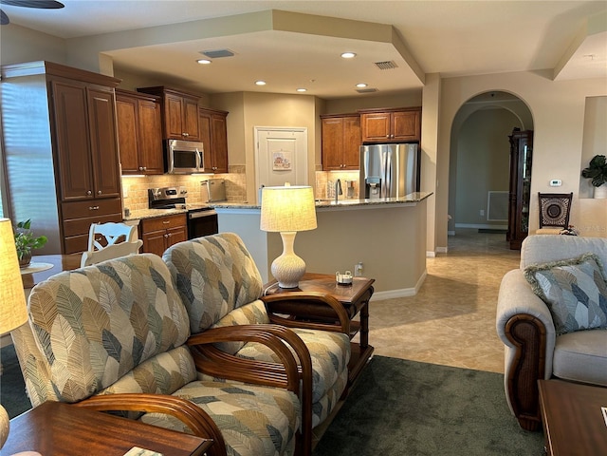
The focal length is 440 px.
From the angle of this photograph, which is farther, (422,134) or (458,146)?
(458,146)

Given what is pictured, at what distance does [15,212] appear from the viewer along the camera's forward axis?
159 inches

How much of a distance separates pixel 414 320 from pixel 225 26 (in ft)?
10.3

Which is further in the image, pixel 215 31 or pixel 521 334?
pixel 215 31

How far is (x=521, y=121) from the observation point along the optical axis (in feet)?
27.9

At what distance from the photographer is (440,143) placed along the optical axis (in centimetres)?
684

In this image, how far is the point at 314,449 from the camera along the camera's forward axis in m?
2.12

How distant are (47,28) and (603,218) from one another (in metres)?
7.34

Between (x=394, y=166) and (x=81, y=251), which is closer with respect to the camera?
(x=81, y=251)

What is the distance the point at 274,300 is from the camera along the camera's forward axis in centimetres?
260

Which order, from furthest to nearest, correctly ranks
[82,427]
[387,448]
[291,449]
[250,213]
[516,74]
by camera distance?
1. [516,74]
2. [250,213]
3. [387,448]
4. [291,449]
5. [82,427]

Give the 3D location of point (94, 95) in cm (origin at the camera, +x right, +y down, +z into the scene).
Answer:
(-202, -128, 425)

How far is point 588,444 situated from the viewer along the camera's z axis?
1.44 meters

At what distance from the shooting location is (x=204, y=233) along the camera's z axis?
597cm

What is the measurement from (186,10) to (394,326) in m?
3.25

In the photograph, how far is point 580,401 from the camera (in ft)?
5.61

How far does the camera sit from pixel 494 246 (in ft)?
25.5

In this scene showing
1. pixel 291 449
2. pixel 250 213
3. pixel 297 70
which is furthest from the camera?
pixel 297 70

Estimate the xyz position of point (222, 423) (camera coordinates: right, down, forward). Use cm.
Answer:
(-28, 67, 150)

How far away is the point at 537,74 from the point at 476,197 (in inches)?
147

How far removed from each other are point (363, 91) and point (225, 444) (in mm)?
6506

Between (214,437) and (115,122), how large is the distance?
398cm

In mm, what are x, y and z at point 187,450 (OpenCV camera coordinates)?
(-311, 595, 1178)
